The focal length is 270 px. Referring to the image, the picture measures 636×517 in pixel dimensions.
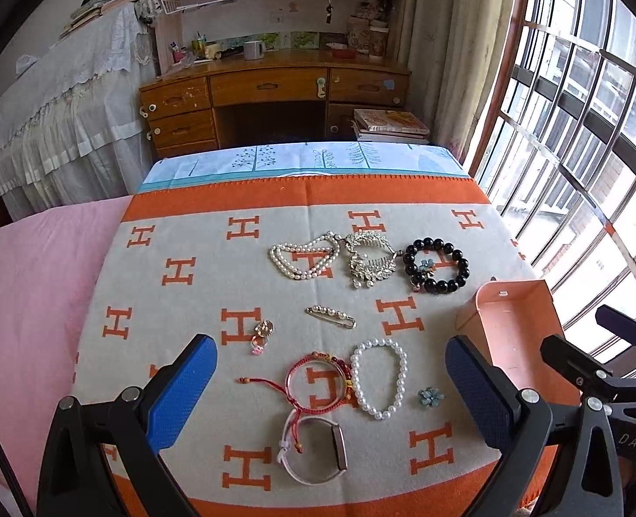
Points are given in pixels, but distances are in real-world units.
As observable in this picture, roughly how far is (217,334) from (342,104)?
106.1cm

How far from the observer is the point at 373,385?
0.238 meters

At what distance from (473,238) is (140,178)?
55.84 inches

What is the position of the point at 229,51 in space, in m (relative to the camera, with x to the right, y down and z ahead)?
(-0.476, -1.083, 1.056)

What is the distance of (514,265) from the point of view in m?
0.331

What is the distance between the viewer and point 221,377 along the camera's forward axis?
0.240 meters

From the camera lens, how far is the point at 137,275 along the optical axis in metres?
0.312

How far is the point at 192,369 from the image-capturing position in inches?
3.46

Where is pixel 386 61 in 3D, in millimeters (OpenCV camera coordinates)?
(304, -906, 973)

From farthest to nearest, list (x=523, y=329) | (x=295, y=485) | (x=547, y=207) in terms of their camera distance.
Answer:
(x=547, y=207) > (x=523, y=329) > (x=295, y=485)

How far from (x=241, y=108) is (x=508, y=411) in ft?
4.666

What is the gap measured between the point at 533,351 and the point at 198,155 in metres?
0.671

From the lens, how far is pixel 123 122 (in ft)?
2.924

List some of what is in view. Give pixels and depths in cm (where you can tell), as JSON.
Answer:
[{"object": "pearl pin", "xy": [330, 316], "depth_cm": 28.5}, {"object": "wooden desk", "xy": [278, 90], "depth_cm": 94.8}, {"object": "black bead bracelet", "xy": [436, 266]}, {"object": "orange-and-grey H-patterned blanket", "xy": [190, 244], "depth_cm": 34.8}, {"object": "white pearl bracelet", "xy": [379, 379]}, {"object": "white watch", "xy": [319, 450], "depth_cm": 19.8}]

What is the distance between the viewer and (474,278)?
31.7 cm

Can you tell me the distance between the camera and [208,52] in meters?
1.024

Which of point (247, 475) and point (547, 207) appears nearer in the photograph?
point (247, 475)

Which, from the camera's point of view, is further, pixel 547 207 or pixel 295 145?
pixel 547 207
